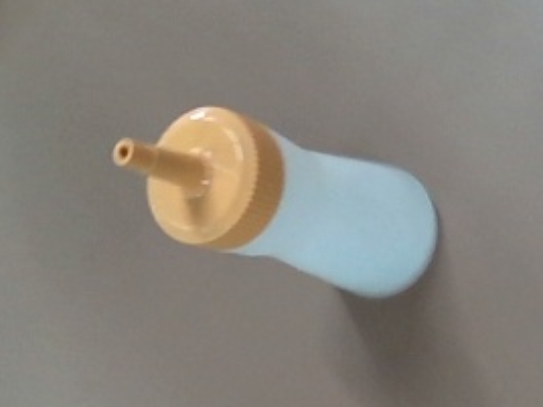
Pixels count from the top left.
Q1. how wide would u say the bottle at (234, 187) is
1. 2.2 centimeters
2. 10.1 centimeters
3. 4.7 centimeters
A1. 3

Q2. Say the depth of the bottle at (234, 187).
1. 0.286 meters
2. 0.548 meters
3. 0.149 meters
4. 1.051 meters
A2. 1

